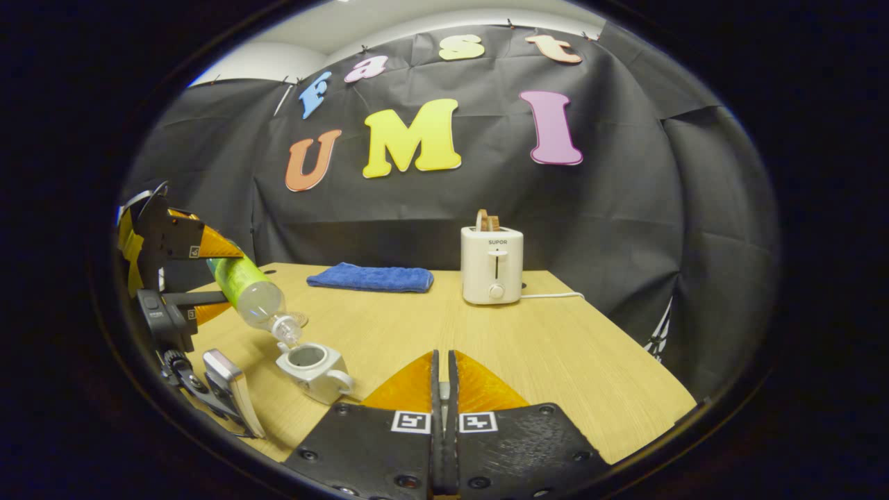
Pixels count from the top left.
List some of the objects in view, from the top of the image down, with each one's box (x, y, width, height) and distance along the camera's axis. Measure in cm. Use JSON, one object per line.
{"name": "pink letter", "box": [520, 91, 63, 74], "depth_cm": 49.4}
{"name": "yellow letter", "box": [363, 99, 98, 79], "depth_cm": 60.9}
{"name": "orange letter", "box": [285, 129, 57, 63], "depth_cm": 75.0}
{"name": "white toaster", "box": [460, 226, 64, 79], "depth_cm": 42.2}
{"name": "blue towel", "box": [307, 262, 126, 30], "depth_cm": 58.9}
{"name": "white mug", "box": [276, 342, 78, 63], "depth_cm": 15.2}

